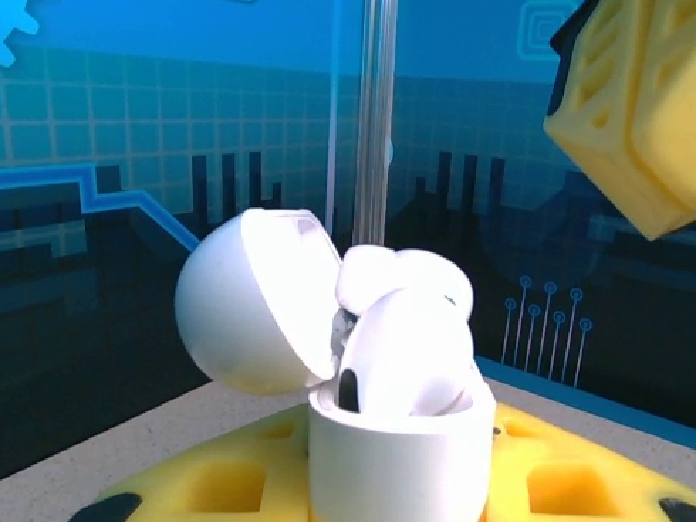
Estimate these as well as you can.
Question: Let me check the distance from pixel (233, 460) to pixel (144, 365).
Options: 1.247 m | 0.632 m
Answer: 0.632 m

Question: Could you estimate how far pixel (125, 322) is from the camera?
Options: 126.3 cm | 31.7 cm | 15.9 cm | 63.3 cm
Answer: 63.3 cm

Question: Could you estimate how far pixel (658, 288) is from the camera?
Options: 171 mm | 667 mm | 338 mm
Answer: 667 mm

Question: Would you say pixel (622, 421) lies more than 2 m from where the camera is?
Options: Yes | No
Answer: No

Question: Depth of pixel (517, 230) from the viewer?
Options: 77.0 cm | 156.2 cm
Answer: 77.0 cm

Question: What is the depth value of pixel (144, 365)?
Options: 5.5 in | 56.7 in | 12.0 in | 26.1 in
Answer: 26.1 in

